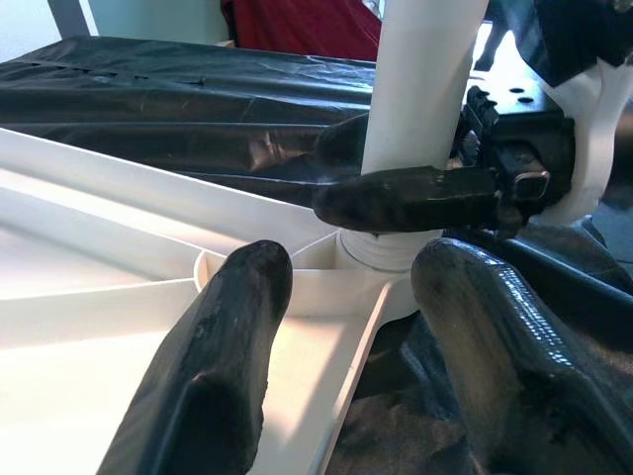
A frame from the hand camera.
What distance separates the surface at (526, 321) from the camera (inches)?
Around 2.5 inches.
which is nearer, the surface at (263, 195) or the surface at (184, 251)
It looks like the surface at (184, 251) is nearer.
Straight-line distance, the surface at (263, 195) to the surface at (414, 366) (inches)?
About 5.8 inches.
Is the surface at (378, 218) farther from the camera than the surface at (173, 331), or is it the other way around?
The farther one is the surface at (378, 218).
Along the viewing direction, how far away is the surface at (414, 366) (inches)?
Looks like 6.4 inches.
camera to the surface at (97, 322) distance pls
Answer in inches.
That's 6.5 inches.
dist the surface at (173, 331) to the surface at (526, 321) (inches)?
The distance is about 2.3 inches.
